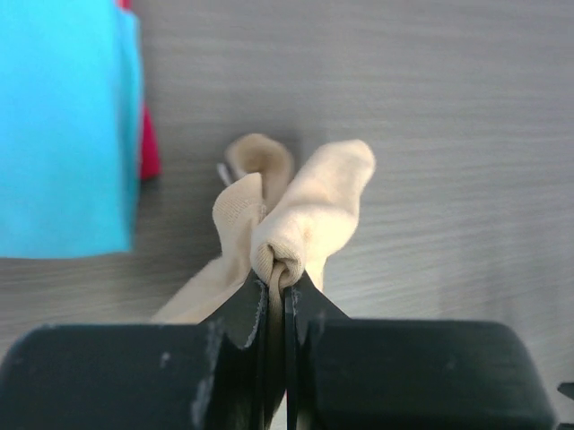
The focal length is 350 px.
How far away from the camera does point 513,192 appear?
1.560 ft

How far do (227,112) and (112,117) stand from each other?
0.385ft

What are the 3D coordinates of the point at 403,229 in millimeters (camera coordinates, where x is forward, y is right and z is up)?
(418, 137, -15)

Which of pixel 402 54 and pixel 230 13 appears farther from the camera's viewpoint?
pixel 402 54

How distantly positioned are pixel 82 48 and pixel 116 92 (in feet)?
0.107

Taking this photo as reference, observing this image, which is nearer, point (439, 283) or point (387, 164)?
point (387, 164)

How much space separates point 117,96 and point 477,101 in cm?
41.2

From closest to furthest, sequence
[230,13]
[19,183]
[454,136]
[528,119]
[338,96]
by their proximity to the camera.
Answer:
[19,183] → [230,13] → [338,96] → [454,136] → [528,119]

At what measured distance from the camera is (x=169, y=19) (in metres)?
0.313

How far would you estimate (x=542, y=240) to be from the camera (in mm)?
505

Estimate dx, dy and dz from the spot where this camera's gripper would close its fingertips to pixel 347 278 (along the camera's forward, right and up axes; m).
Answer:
(0.249, 0.071, -0.051)

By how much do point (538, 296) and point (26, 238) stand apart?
621 millimetres

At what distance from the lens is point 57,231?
233 mm

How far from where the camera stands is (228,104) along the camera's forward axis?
0.337 metres

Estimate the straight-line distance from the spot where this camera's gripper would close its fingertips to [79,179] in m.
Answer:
0.166

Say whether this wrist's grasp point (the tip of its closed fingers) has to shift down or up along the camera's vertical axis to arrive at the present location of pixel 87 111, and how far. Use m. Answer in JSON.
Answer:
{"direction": "up", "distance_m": 0.089}

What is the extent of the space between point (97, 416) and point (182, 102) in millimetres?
329

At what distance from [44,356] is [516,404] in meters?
0.041

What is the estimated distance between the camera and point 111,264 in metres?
0.315

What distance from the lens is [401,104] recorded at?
15.81 inches

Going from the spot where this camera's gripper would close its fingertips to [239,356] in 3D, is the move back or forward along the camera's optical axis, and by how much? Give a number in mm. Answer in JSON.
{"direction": "back", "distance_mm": 104}

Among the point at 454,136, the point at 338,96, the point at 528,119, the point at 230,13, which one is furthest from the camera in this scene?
the point at 528,119

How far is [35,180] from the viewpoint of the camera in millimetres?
224

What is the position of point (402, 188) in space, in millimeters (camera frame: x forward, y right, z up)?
(412, 134, 33)

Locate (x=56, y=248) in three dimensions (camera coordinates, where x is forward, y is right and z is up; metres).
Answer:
(0.233, -0.155, -0.021)

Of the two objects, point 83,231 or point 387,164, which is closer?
point 83,231

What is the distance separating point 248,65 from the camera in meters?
0.340
